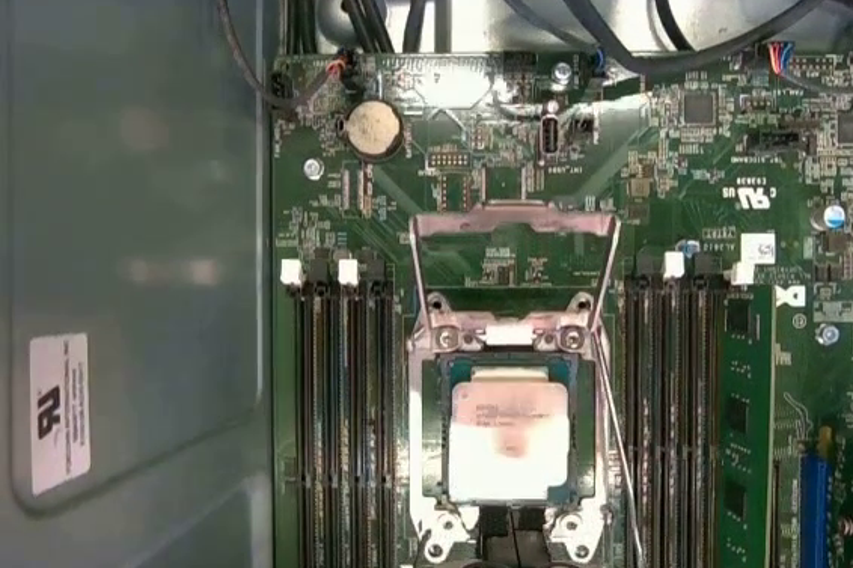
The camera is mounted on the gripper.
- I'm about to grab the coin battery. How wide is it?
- 22 mm.
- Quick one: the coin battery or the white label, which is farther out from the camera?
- The coin battery.
